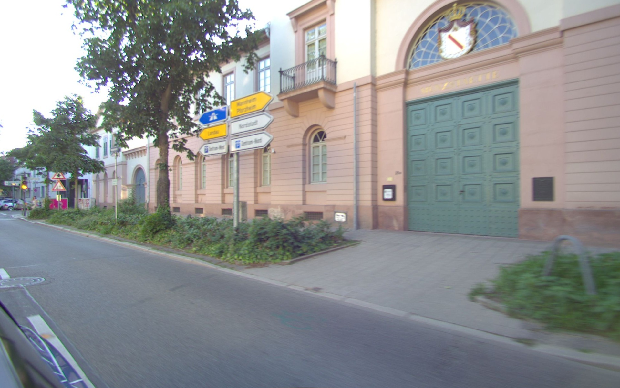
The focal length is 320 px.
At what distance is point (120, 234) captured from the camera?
1289 cm

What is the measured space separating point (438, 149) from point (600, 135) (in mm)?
4063

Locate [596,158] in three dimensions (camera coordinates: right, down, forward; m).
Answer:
(6.91, -0.79, 7.65)

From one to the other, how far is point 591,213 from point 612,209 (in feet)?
1.21

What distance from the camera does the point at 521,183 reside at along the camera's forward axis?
364 inches

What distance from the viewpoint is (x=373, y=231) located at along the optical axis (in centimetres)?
1152

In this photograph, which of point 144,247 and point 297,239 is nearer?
point 297,239

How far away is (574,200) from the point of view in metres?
7.90

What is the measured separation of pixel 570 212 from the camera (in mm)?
7873

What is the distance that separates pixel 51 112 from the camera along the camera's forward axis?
19.9 metres

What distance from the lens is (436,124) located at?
10854 mm

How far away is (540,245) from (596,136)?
2.81 metres

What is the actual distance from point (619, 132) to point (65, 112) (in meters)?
25.2

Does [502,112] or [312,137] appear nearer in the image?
[502,112]

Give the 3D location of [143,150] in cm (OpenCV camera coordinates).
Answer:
(-1359, -342, 2703)

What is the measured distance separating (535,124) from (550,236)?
9.66 ft

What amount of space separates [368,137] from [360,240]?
383cm

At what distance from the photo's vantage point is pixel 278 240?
24.3ft

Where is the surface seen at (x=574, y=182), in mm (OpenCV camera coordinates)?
(6629, -238, 7914)

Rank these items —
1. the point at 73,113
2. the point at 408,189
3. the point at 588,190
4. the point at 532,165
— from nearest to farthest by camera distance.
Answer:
the point at 588,190 → the point at 532,165 → the point at 408,189 → the point at 73,113

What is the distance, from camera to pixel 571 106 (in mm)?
7954

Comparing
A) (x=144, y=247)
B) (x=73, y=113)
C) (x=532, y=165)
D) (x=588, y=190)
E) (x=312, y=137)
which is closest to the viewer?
(x=588, y=190)
